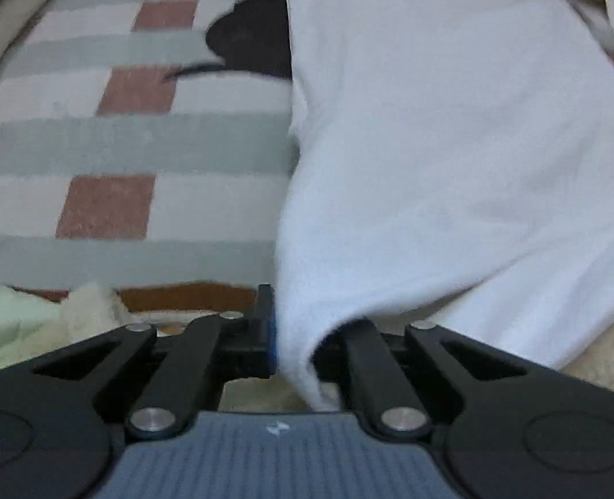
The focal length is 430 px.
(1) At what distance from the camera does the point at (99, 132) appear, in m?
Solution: ~0.319 meters
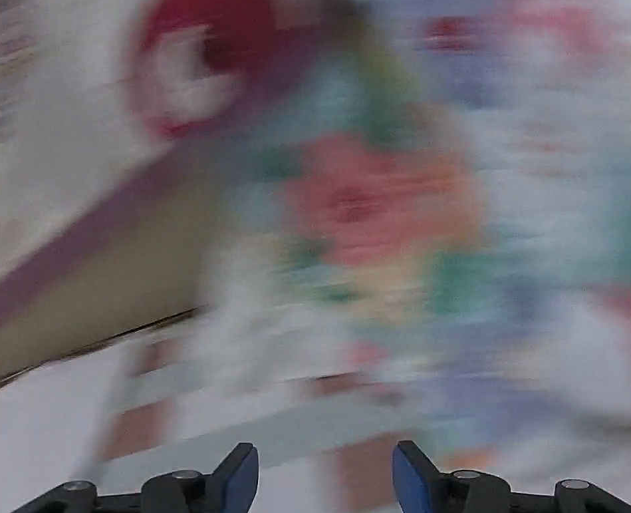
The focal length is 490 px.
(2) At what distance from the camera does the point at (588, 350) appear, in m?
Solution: ~0.279 meters
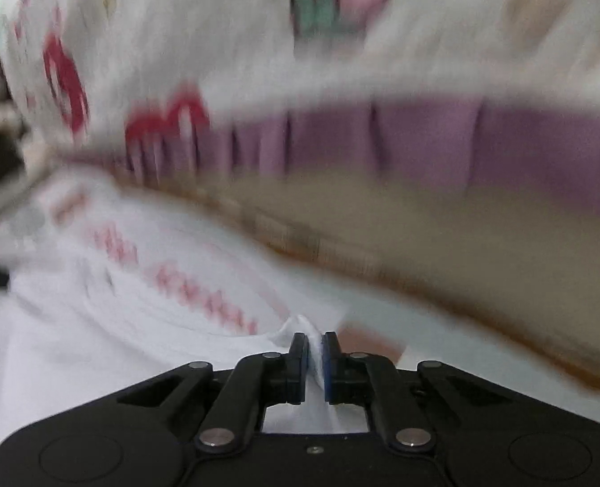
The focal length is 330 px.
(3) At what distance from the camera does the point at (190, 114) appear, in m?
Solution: ~0.260 meters
